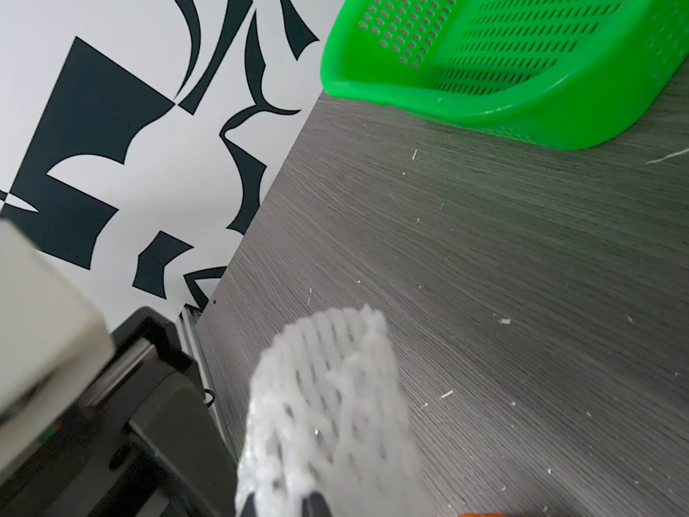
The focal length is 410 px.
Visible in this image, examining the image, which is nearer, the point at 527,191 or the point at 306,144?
the point at 527,191

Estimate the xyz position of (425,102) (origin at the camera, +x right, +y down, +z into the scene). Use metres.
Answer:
(0.044, -0.082, 0.245)

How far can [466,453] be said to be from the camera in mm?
256

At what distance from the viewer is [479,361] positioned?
0.27m

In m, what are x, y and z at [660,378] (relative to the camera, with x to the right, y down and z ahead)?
(0.144, 0.052, 0.208)

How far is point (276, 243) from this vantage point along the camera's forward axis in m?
0.53

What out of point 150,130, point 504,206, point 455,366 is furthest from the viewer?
point 150,130

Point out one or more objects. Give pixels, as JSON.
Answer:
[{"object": "foam net", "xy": [323, 415]}]

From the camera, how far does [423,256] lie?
0.34m

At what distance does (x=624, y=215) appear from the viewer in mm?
248

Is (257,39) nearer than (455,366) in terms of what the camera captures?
No

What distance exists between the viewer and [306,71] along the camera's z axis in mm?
630

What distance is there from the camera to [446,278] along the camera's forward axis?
0.32 m

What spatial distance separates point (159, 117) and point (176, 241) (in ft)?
0.58

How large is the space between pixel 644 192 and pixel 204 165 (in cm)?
53.2

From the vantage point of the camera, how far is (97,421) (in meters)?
0.11

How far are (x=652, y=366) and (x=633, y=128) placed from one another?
0.13 meters

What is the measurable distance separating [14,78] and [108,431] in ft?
1.81
